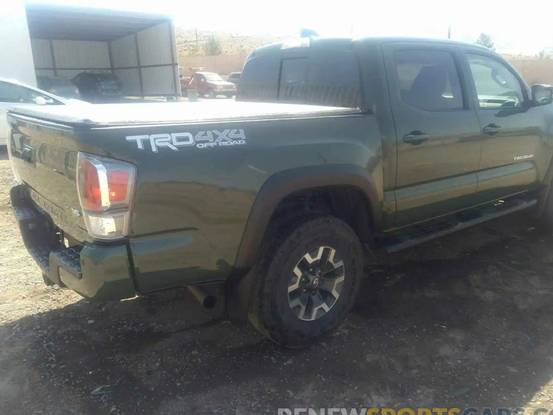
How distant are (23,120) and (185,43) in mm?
62515

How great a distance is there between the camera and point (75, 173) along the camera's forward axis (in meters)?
2.37

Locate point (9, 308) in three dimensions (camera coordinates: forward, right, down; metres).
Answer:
(3.67, -2.02, 0.77)

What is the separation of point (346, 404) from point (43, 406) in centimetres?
168

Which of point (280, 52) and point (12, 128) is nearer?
point (12, 128)

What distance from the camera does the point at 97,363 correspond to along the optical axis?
305 centimetres

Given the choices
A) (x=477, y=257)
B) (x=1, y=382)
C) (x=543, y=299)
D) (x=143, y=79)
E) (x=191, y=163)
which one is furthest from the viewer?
(x=143, y=79)

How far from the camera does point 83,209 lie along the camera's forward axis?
2.36 metres

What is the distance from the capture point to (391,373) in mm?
2932

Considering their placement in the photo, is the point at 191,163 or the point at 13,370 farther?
the point at 13,370

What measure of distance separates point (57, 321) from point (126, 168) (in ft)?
6.06

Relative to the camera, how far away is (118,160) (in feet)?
7.42

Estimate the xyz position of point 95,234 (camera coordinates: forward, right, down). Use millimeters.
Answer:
(2360, -884, 133)

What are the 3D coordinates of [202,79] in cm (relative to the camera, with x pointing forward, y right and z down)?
(2601, -399, -693)

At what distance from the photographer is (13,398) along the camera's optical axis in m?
2.73

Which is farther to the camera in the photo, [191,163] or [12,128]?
[12,128]

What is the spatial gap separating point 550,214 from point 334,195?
10.2 feet

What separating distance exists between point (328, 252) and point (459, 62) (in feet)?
6.87

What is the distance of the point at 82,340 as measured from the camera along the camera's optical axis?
3.30 m

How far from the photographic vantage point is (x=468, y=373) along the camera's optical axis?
2.92m

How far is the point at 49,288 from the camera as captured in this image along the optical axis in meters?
3.98

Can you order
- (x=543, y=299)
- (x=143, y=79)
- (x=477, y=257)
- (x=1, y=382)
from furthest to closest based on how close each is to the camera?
(x=143, y=79) → (x=477, y=257) → (x=543, y=299) → (x=1, y=382)

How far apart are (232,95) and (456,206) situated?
23727 mm
